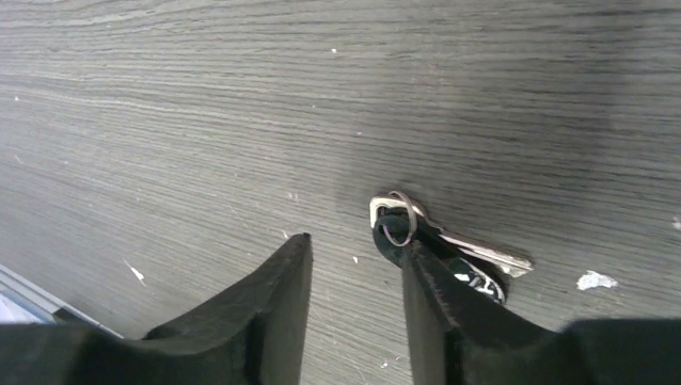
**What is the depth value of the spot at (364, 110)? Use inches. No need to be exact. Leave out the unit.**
5

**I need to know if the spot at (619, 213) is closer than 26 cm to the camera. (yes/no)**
Yes

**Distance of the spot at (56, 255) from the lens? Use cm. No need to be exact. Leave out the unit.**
39

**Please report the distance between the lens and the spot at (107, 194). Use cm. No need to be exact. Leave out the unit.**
27

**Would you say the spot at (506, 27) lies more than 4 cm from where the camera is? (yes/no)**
Yes

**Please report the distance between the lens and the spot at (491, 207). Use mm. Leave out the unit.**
128

